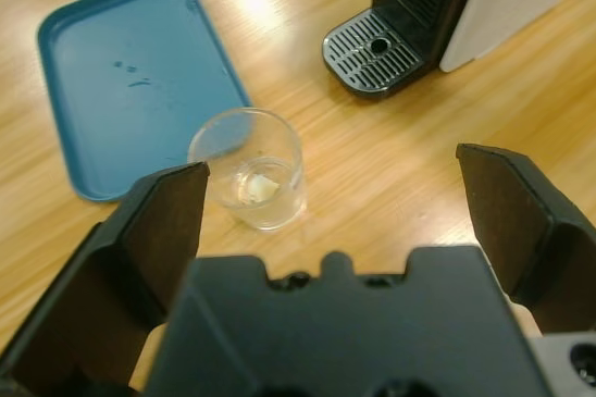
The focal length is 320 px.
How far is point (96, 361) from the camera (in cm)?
6.7
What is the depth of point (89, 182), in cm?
28.8
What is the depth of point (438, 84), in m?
0.324
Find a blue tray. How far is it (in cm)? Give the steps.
Pixel: (132, 77)
Edge pixels: (55, 120), (217, 39)
Size in the image = √((217 − 55)² + (120 − 39)²) = 181 px
Physical size ≈ 17.2 cm
Depth = focal length × physical size ÷ size in the image = 320 × 17.2 ÷ 181 = 30.4 cm
